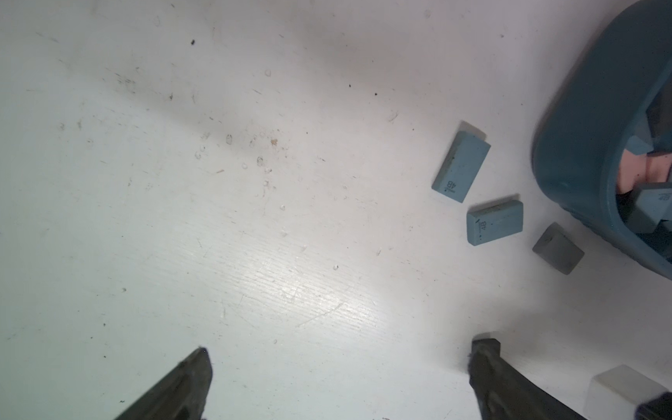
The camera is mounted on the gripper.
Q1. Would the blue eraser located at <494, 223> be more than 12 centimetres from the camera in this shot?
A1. Yes.

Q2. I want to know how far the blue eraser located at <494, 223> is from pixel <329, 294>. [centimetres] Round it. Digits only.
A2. 14

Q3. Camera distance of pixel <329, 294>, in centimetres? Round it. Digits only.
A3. 21

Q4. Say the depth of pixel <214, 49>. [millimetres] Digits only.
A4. 153

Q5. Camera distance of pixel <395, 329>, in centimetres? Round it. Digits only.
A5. 23

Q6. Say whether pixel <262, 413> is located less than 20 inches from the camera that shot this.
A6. Yes.

